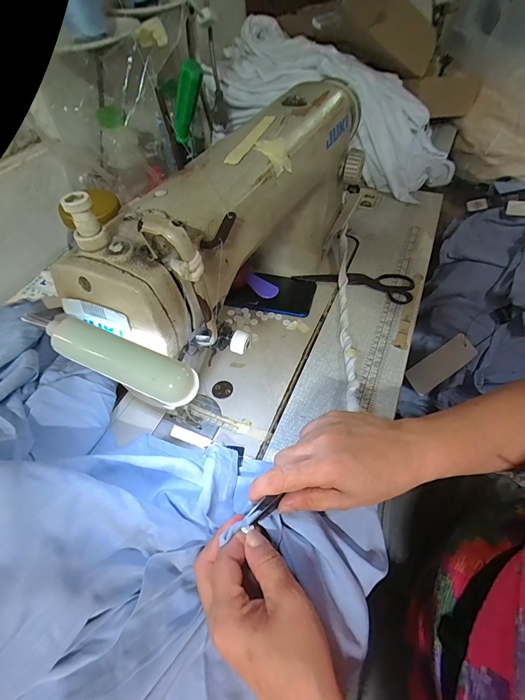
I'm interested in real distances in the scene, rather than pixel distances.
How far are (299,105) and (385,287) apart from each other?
0.847 ft

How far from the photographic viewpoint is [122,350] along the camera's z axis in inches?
6.97

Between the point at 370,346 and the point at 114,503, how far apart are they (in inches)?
12.90

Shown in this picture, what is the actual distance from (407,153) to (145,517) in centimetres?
76.4

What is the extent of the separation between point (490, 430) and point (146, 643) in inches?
12.38

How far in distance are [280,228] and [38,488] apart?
1.250 ft

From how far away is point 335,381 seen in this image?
399 mm

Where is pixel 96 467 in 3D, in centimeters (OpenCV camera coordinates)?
(-14.6, 10.4, 29.8)

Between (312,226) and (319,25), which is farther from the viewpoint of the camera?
(319,25)

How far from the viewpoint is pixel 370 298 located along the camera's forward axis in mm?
488

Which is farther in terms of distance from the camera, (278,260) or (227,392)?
(278,260)

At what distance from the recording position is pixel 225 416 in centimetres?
37.6

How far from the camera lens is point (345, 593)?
10.25 inches

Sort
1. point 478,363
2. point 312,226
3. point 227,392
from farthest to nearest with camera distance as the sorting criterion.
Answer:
1. point 478,363
2. point 312,226
3. point 227,392

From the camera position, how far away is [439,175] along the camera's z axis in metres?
0.729

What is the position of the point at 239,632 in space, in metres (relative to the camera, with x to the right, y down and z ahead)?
(-0.014, 0.168, 0.200)

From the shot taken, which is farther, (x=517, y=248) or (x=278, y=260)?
(x=517, y=248)

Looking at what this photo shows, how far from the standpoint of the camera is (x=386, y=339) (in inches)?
17.19

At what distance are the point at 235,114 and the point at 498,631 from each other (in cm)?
79.4

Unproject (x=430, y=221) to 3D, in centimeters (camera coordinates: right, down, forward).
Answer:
(30.2, -23.2, 60.7)

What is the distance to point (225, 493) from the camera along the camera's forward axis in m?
0.310

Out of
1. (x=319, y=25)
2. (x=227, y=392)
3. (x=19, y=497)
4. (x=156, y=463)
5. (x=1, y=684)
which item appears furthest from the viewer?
(x=319, y=25)

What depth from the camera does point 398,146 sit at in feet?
2.104
